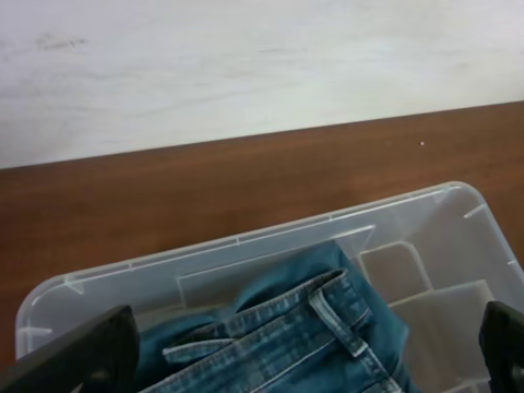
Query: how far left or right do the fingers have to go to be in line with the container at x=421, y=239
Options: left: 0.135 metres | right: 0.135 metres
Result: right: 0.135 metres
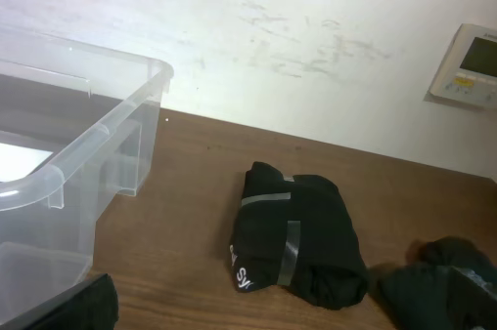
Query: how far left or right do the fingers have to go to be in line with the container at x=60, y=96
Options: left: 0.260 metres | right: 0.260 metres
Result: left: 0.260 metres
